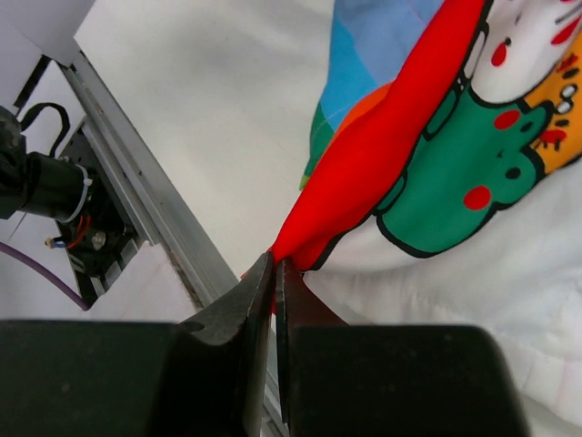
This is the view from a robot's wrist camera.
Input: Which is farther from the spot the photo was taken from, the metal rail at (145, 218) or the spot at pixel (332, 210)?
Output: The metal rail at (145, 218).
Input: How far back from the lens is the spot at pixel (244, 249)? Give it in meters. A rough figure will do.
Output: It's 0.27 m away.
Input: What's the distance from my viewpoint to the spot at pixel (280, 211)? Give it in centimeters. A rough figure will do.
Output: It's 26 cm away.
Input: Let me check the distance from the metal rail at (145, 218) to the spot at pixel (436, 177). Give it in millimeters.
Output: Looks like 269 mm.
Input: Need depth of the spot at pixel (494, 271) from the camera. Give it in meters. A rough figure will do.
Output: Close to 0.18 m.
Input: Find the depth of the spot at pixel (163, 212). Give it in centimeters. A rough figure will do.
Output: Close to 33 cm.
